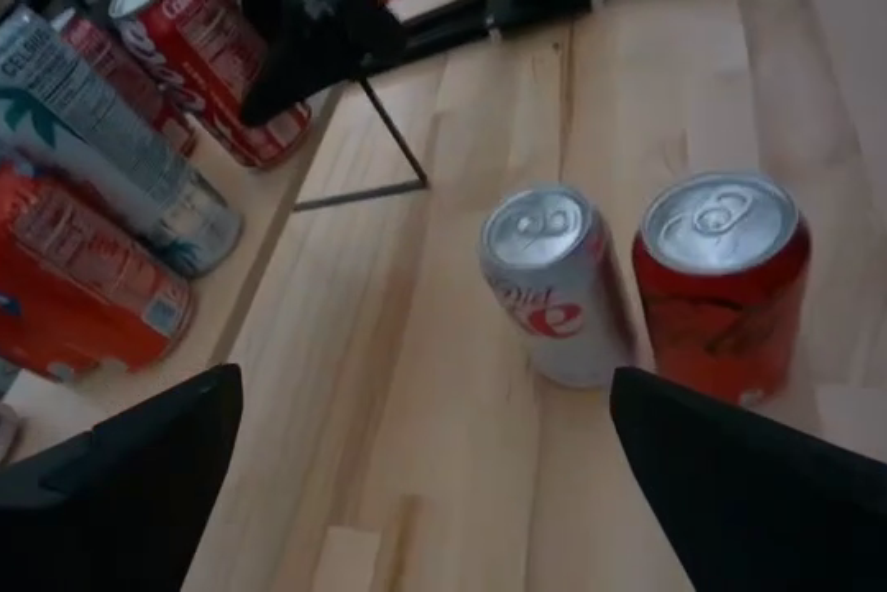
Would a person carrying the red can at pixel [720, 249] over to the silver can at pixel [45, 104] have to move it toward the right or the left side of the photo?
left
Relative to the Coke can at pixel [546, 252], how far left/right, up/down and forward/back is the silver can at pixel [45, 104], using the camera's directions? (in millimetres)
230 to the left, 67 up and 10 back
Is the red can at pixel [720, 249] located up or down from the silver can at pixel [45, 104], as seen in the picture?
down
